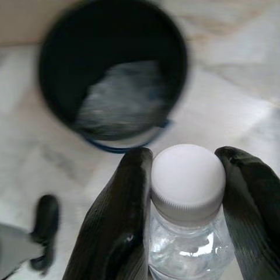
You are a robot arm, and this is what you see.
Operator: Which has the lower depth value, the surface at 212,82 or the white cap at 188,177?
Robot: The white cap at 188,177 is in front.
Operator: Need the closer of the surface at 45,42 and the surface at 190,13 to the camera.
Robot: The surface at 45,42.
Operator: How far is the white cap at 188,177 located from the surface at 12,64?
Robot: 89 centimeters or so.
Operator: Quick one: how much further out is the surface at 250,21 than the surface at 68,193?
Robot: Just about 11 centimeters.
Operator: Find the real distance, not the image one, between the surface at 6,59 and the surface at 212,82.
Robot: My estimate is 69 centimeters.
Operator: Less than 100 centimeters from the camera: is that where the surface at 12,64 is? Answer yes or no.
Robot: Yes.
